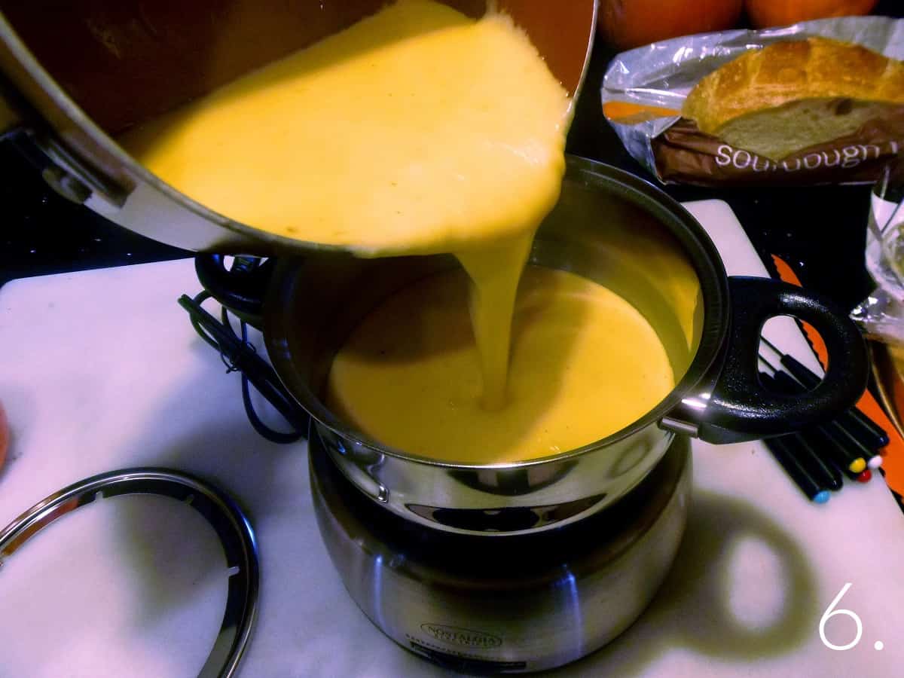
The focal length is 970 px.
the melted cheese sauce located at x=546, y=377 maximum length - 7 in.
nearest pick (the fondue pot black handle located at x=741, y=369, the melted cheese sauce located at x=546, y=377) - The fondue pot black handle.
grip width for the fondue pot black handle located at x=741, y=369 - 3 in.
